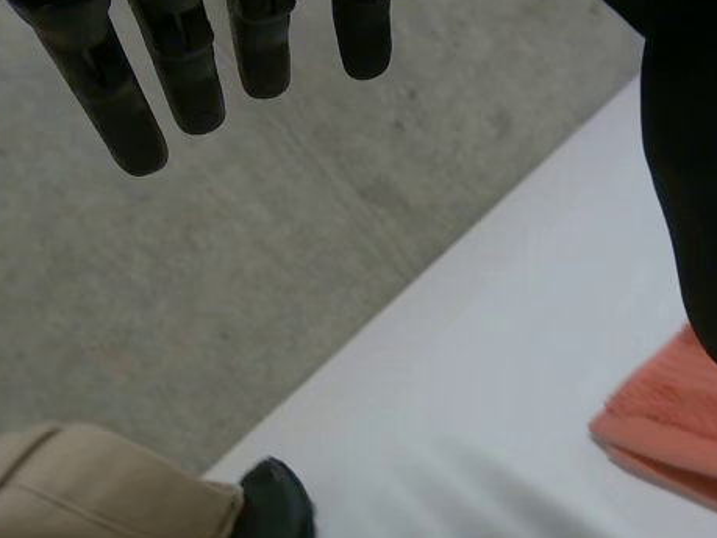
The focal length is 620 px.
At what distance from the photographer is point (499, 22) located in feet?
2.49

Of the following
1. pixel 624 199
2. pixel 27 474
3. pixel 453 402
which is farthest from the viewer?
pixel 624 199

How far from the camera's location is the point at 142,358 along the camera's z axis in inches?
25.56

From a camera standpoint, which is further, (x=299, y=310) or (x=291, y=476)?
(x=299, y=310)

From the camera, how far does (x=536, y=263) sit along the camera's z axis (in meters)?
0.52

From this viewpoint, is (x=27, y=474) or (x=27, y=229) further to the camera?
(x=27, y=229)

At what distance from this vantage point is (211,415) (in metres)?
0.67

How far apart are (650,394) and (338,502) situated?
0.729 feet

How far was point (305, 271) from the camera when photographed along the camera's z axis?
2.290 feet

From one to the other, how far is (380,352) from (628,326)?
29.0cm

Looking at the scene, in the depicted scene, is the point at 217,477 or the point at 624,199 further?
the point at 217,477

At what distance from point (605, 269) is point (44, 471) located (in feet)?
1.19

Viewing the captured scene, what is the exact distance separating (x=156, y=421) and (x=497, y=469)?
44.3 centimetres

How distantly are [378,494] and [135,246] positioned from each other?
394 millimetres

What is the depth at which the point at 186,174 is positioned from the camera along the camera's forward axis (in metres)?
0.66

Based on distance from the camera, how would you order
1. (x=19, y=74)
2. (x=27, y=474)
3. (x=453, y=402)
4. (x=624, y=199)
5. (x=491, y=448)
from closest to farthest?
(x=27, y=474), (x=491, y=448), (x=453, y=402), (x=624, y=199), (x=19, y=74)

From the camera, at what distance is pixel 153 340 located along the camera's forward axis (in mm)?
652

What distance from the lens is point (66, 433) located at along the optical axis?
281mm

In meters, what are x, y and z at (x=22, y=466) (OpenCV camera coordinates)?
(-0.145, 0.086, 0.264)

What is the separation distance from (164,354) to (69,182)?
0.20 m

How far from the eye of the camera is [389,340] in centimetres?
61.8

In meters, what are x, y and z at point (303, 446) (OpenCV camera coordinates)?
(-0.048, 0.157, 0.536)

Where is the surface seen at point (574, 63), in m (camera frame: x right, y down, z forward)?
(0.277, -0.263, 0.792)
